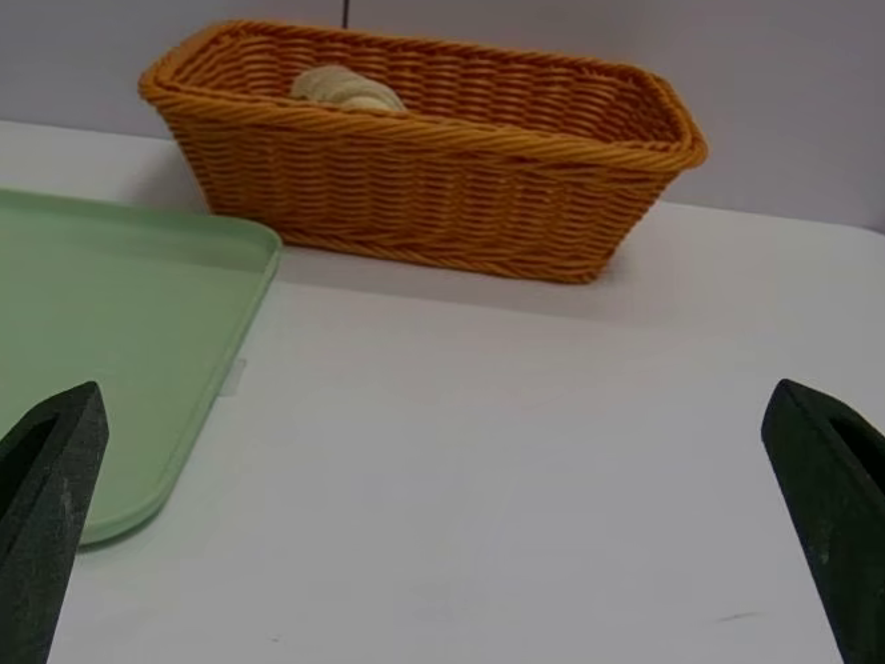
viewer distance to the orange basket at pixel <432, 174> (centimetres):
44.1
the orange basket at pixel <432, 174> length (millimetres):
261
